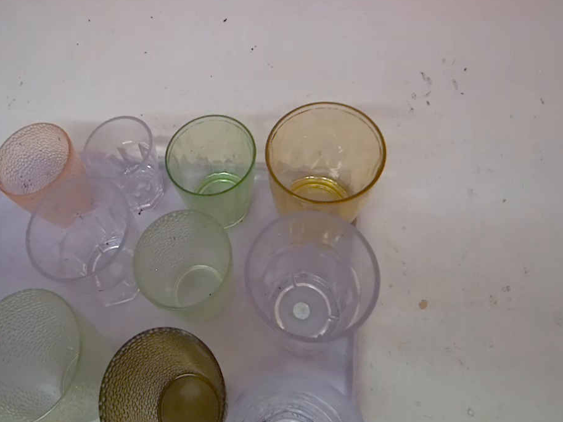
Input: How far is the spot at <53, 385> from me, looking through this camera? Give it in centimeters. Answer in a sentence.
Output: That's 21.5 cm.
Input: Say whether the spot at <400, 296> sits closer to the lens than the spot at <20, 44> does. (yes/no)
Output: Yes
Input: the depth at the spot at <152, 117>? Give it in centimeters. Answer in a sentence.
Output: The depth is 45.1 cm.
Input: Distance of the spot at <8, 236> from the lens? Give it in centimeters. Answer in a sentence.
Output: The depth is 38.0 cm.
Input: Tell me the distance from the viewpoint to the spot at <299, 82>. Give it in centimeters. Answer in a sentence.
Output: It's about 46.9 cm away.
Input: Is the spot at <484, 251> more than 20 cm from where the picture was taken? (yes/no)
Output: Yes
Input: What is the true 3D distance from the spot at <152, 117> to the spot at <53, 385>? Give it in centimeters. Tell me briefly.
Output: Looks like 30.6 cm.
